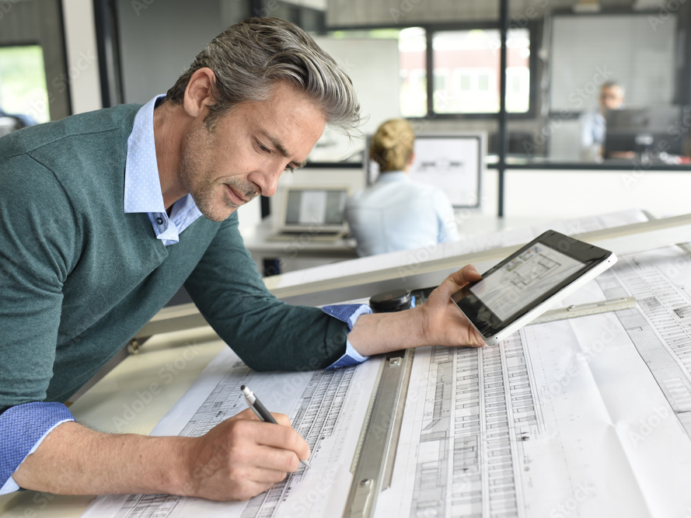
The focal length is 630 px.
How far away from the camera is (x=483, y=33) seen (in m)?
5.74

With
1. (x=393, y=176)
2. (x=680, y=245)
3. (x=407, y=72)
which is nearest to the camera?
(x=680, y=245)

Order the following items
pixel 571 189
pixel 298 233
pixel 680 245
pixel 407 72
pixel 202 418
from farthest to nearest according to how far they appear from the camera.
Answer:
pixel 407 72 → pixel 571 189 → pixel 298 233 → pixel 680 245 → pixel 202 418

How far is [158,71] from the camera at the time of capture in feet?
12.5

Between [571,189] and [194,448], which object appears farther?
[571,189]

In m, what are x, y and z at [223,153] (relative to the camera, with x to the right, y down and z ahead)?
(-0.18, -0.16, 0.95)

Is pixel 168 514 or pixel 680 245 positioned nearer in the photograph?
pixel 168 514

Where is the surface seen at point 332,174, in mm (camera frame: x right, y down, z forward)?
(-86, -557, 4127)

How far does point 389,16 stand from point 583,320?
16.8 feet

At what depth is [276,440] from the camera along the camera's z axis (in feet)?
2.28

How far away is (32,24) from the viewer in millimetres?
3510

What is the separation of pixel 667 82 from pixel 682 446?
19.0 ft

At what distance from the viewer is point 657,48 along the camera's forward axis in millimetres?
5492

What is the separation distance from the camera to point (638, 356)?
0.80 meters

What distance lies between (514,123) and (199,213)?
5164 millimetres

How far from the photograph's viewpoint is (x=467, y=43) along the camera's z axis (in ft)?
18.1

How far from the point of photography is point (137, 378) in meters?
1.15

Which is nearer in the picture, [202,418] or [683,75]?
[202,418]

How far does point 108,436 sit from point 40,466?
0.26 feet

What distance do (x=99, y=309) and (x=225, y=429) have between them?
38cm

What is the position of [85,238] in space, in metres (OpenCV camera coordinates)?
(-0.36, -0.03, 0.87)

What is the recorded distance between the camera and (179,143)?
100 centimetres

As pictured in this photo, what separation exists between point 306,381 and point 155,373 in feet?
1.07
